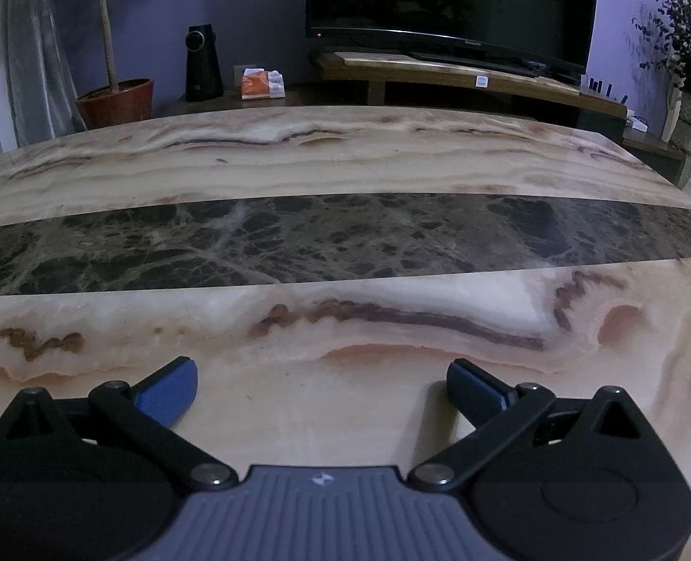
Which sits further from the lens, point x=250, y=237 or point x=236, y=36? Farther: point x=236, y=36
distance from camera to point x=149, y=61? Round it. Looks like 112 cm.
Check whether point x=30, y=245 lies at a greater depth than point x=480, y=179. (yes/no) No
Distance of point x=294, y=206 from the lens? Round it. About 27 cm.
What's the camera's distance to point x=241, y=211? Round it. Maybe 26 cm.
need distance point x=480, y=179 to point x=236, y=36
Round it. Just about 125 cm.
